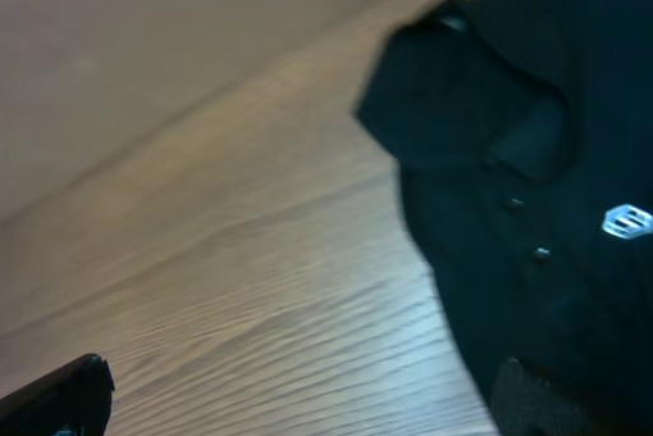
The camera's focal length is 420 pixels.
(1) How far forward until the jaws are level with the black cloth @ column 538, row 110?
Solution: 0.23m
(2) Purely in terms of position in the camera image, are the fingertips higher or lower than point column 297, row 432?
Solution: higher
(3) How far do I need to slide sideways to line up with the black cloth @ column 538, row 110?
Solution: 0.17m to the right
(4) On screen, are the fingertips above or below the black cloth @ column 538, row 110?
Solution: below
